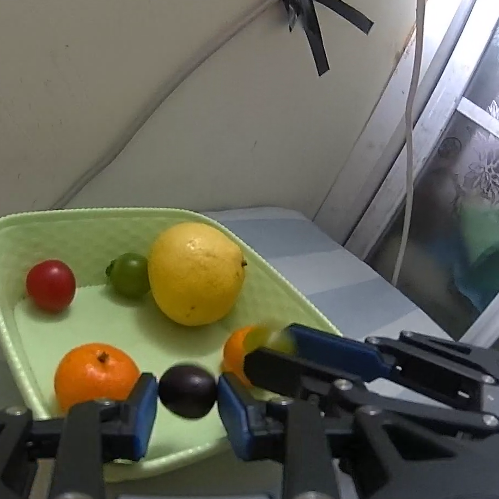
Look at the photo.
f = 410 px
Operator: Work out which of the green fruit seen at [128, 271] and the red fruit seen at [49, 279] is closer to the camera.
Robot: red fruit
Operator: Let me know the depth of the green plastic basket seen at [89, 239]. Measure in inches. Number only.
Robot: 10.3
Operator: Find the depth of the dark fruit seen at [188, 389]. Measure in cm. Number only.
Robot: 13.8
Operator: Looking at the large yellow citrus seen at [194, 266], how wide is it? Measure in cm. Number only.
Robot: 5.9
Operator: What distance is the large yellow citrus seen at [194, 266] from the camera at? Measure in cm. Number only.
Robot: 23.3
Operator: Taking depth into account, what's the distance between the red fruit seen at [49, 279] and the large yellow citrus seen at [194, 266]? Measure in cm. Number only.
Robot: 8.6
